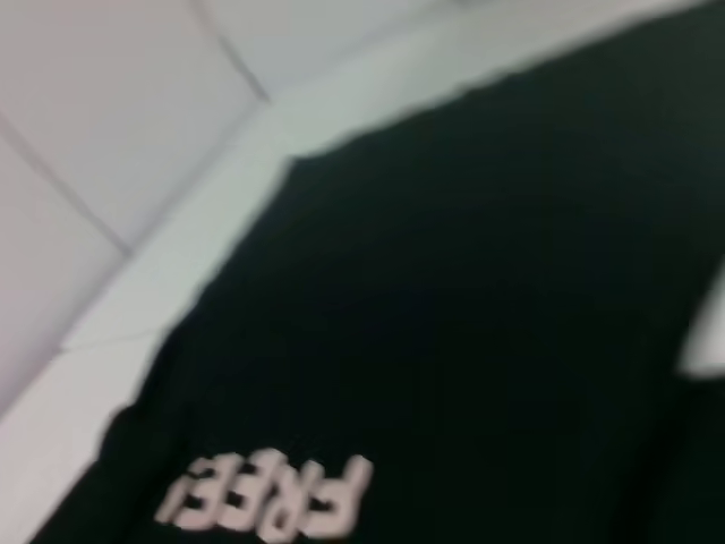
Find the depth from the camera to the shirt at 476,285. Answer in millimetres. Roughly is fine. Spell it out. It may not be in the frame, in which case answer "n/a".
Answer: Four hundred fifty-four millimetres
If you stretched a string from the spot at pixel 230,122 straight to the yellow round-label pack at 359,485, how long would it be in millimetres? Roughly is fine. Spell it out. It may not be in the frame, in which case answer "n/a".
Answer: n/a
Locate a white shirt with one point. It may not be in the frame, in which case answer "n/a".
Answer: n/a
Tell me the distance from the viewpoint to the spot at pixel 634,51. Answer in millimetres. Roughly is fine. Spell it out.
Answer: Five hundred sixty millimetres
